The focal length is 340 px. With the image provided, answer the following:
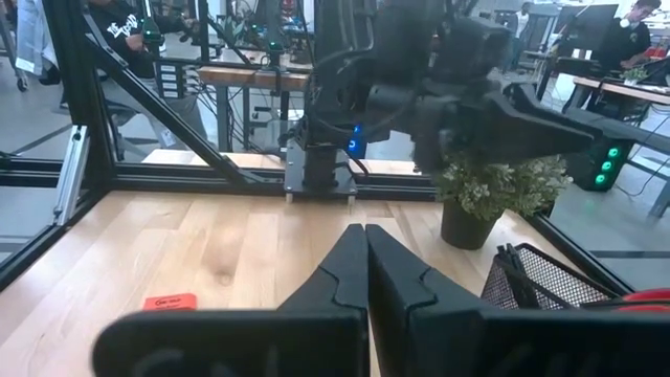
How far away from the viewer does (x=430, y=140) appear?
0.842 ft

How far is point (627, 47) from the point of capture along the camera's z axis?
310.6cm

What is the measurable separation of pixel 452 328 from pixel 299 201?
542mm

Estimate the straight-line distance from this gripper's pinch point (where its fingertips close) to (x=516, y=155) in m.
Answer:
0.213

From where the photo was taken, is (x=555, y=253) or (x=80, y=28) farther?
(x=555, y=253)

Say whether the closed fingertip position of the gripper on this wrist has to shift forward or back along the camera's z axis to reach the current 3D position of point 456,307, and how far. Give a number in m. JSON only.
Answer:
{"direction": "back", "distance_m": 0.051}

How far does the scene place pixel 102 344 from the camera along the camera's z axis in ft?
0.114

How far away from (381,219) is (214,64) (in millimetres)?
1526

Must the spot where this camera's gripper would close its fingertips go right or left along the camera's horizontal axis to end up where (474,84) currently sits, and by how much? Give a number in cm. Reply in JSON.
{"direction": "right", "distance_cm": 11.6}

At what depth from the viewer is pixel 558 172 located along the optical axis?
413mm

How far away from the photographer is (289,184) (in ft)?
1.903

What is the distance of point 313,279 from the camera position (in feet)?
0.229

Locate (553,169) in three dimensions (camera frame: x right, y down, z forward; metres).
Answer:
(0.266, -0.021, 0.408)

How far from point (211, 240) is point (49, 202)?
266 mm

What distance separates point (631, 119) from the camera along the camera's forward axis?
3.094m

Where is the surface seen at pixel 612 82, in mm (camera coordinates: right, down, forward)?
(2543, -950, 3058)

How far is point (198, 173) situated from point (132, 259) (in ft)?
0.698

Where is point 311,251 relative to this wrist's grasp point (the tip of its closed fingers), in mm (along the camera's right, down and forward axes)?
(-42, 70, 352)

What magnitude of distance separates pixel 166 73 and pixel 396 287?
1934 millimetres

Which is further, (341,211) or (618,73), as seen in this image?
(618,73)

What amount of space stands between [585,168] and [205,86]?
3126mm

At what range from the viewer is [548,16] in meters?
3.494

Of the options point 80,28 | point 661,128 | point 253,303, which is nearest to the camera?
point 253,303

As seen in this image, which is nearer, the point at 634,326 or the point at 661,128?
the point at 634,326

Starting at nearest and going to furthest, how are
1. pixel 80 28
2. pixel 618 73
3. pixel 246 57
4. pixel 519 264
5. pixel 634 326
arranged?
pixel 634 326 < pixel 519 264 < pixel 80 28 < pixel 246 57 < pixel 618 73

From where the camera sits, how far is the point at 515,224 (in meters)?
0.583

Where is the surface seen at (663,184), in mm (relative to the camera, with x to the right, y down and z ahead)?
(2648, -12, 2702)
